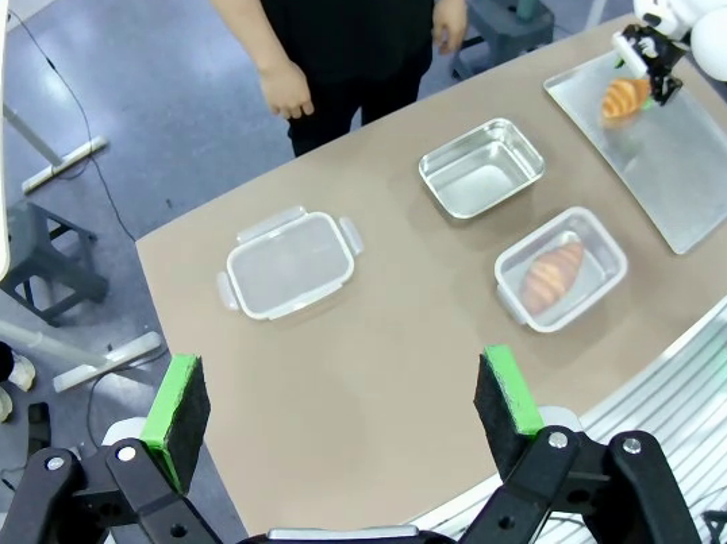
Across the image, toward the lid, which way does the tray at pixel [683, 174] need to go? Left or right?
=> left
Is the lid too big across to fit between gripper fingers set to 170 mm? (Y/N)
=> Y
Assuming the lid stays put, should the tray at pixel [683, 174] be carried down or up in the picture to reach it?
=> down
